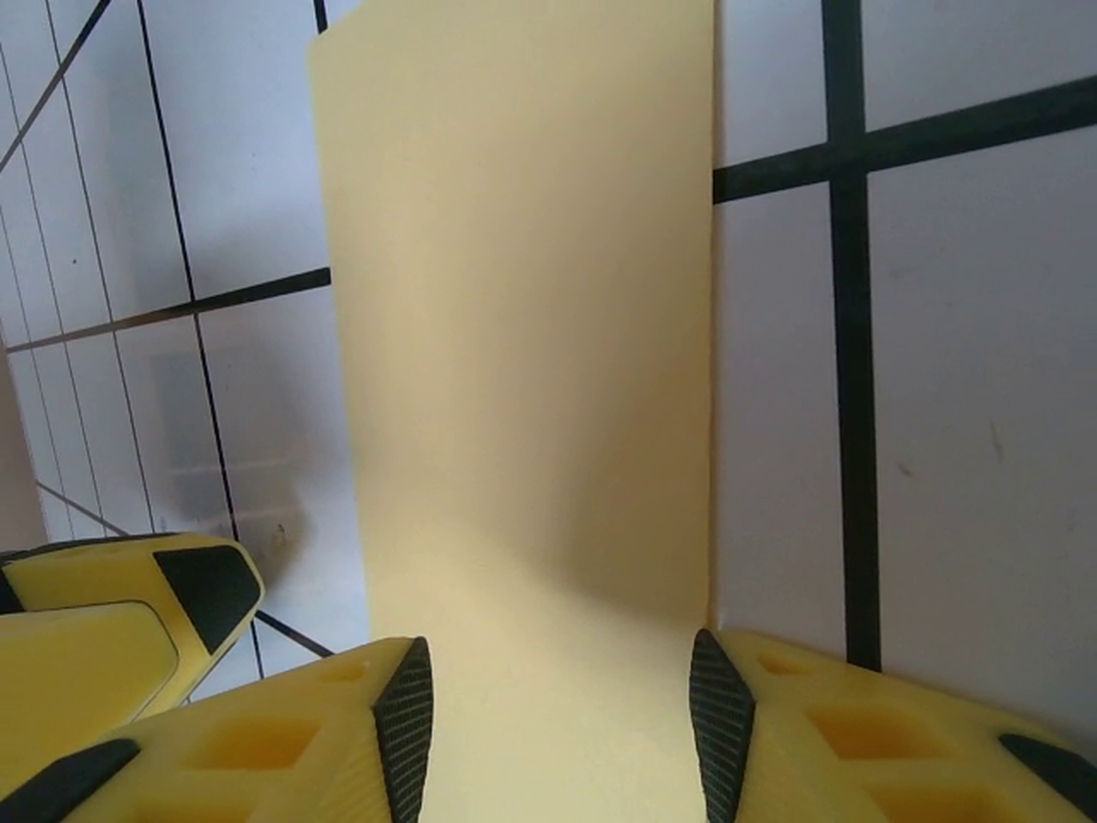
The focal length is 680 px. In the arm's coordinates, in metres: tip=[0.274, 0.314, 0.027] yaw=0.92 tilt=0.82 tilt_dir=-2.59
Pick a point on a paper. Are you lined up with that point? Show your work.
Paper: pixel (523, 343)
Going straight down, the gripper lands at: (635, 627)
Error right in the picture ≈ -0.022 m
Error up in the picture ≈ 0.042 m
Picture right, in the arm's axes = (cos(yaw), sin(yaw)) = (cos(0.92), sin(0.92)) = (0.606, 0.796)
Picture up, in the arm's axes = (-sin(yaw), cos(yaw)) = (-0.796, 0.606)
Move = error right × picture right + error up × picture up = -0.022 × (0.606, 0.796) + 0.042 × (-0.796, 0.606) = (-0.047, 0.008) m
Target = tip + move = (0.274, 0.314) + (-0.047, 0.008) = (0.227, 0.322) m
Distance to move = √((-0.047)² + 0.008²) = 0.048 m
Lined up (within 0.02 m)? 0.048 ≥ 0.02, so no
